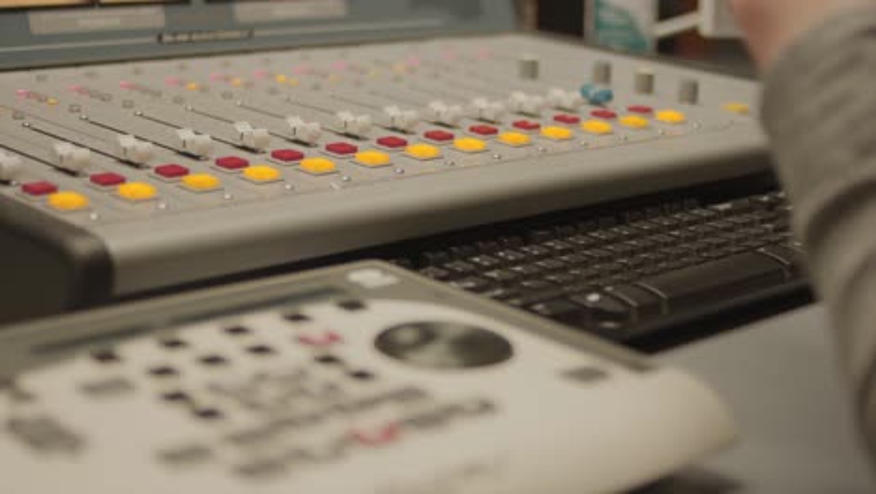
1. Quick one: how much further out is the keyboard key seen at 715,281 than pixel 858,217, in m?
roughly 0.309 m
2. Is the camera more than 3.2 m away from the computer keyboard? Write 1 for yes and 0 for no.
0
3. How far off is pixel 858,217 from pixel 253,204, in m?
roughly 0.462 m
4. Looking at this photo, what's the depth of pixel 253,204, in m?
roughly 1.265 m
